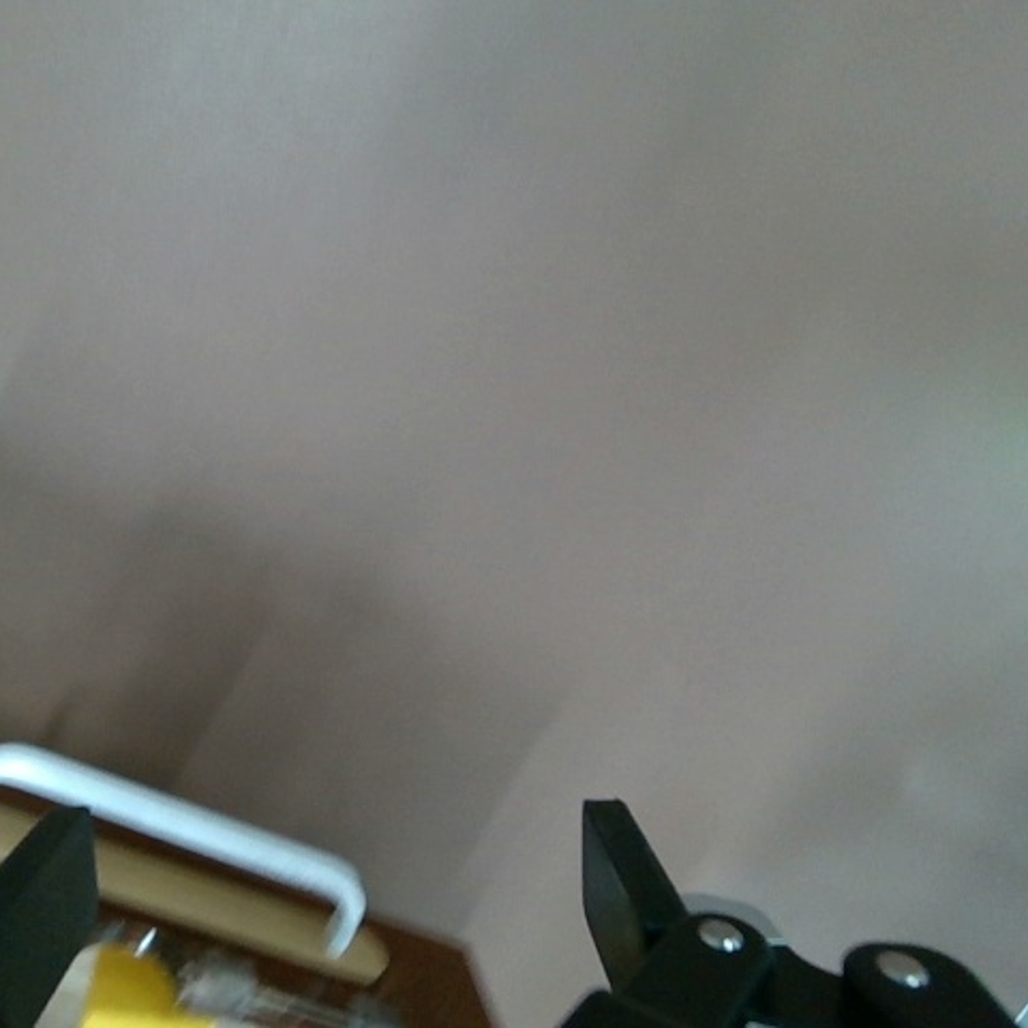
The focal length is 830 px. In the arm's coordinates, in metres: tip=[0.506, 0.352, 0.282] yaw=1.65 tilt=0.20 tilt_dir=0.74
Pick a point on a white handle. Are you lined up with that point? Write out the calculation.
White handle: pixel (31, 769)
Spot straight below the gripper: (301, 486)
Offset right in the picture: about -0.103 m
Offset up in the picture: about -0.065 m
Picture right, in the arm's axes = (cos(yaw), sin(yaw)) = (cos(1.65), sin(1.65)) = (-0.079, 0.997)
Picture up, in the arm's axes = (-sin(yaw), cos(yaw)) = (-0.997, -0.079)
Move = offset right * picture right + offset up * picture up = -0.103 * (-0.079, 0.997) + (-0.065) * (-0.997, -0.079) = (0.073, -0.098) m
Goal = tip + move = (0.506, 0.352) + (0.073, -0.098) = (0.579, 0.254) m
Length of the move = sqrt(0.073^2 + (-0.098)^2) = 0.122 m
Lined up (within 0.02 m)? 0.122 >= 0.02, so no
